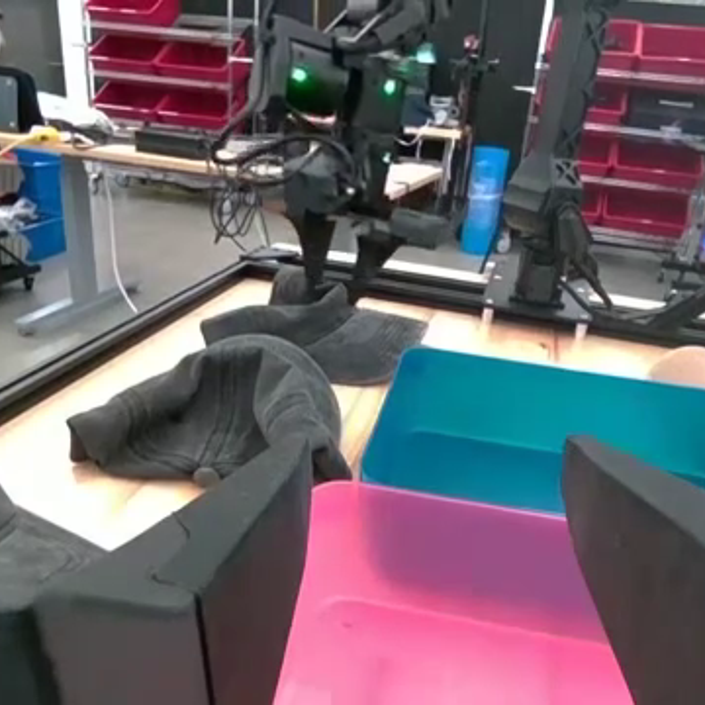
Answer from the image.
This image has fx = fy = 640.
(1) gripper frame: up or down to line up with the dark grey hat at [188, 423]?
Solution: down
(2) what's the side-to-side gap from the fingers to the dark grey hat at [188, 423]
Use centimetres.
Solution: left: 14.5 centimetres
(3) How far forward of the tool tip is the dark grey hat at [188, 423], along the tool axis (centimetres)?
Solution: about 29.8 centimetres
